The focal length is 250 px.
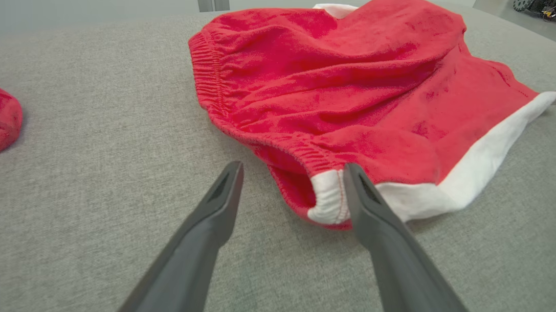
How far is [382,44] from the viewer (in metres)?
0.183

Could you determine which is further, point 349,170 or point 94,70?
point 94,70

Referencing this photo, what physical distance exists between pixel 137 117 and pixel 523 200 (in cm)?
28.0

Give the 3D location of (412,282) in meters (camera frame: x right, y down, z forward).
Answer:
(0.033, 0.031, 0.059)

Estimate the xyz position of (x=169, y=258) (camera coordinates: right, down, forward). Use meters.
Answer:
(-0.028, 0.027, 0.064)

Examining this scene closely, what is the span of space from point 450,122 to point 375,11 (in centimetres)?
12.4

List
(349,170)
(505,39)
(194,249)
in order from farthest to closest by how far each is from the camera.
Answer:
(505,39) > (349,170) > (194,249)

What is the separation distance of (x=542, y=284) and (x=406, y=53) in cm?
17.6

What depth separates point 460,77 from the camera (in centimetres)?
23.8

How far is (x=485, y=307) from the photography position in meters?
0.126

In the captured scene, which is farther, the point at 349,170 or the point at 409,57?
the point at 409,57

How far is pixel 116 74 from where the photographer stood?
215 millimetres

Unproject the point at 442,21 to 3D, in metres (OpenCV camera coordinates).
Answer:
(0.131, -0.107, 0.191)

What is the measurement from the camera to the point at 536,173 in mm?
180

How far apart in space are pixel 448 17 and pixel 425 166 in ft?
0.490

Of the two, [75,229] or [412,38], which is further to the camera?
[412,38]

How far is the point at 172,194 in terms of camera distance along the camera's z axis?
14.4cm

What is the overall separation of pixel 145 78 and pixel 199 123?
0.079 meters

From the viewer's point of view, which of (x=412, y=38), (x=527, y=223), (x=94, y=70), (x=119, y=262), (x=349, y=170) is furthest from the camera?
(x=94, y=70)

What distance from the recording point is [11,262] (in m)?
0.115

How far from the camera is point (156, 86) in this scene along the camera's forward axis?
8.07 inches

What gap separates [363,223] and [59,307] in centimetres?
13.7

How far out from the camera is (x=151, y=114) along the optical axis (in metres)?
0.183
